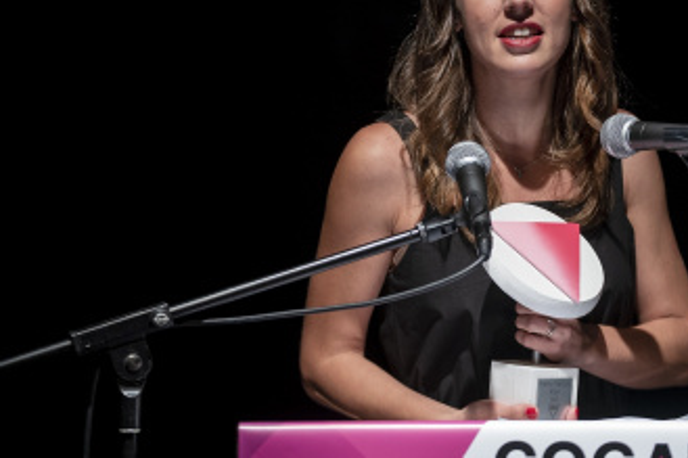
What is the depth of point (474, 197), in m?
7.130
